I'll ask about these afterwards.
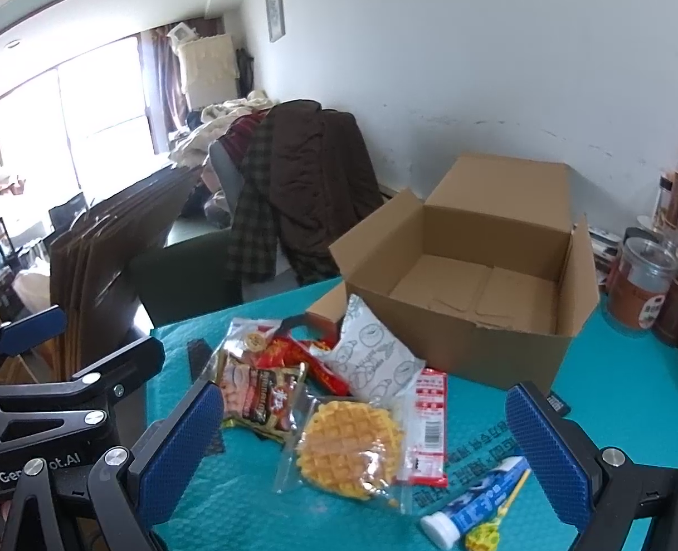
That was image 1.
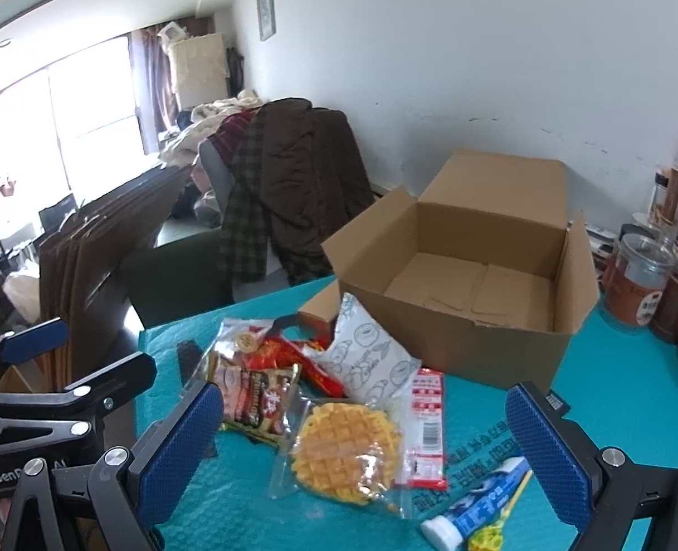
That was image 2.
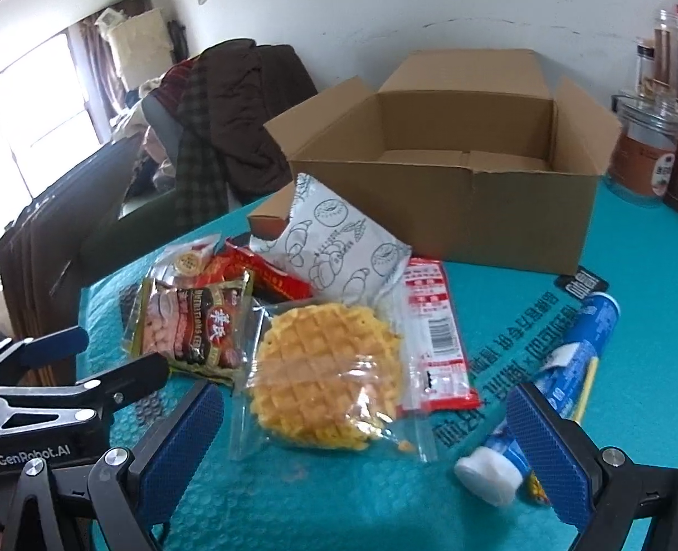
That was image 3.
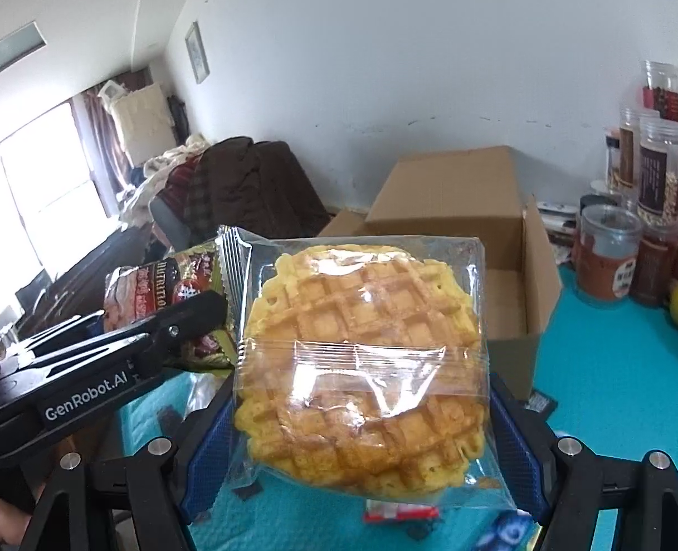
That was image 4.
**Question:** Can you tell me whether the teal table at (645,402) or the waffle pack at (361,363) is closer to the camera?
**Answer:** The waffle pack

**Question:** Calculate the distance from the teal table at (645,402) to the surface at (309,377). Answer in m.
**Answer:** Around 0.333 meters

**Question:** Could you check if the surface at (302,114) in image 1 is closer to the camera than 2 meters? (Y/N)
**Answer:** Y

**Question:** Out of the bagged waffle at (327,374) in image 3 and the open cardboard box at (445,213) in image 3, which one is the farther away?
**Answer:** The open cardboard box

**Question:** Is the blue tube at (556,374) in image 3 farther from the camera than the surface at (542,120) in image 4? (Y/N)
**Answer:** N

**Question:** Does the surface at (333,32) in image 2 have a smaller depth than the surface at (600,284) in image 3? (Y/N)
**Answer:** N

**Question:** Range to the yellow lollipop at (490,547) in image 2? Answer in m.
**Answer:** Around 0.164 meters

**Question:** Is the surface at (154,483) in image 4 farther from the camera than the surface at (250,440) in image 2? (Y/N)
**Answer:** N

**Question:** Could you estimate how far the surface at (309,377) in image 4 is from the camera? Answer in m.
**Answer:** Around 0.092 meters

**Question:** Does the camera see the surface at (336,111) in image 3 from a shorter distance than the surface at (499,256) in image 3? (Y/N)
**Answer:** N

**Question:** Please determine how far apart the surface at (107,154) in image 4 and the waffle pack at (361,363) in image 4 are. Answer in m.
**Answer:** Around 3.525 meters

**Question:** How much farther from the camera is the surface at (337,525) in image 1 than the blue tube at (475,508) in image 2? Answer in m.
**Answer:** 0.034 meters

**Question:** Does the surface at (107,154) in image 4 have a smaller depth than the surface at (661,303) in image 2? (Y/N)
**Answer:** N

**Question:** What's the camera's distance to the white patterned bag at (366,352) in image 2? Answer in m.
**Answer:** Around 0.292 meters

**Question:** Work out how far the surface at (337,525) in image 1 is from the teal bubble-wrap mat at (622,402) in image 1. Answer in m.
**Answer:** Around 0.308 meters

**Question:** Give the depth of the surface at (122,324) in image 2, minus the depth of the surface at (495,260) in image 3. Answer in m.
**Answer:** 1.239 meters

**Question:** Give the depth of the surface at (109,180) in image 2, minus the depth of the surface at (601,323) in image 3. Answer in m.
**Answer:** 2.905 meters

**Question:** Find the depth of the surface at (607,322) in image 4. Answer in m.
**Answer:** Around 0.314 meters

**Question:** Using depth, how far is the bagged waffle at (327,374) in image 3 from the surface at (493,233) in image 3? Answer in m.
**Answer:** Around 0.150 meters

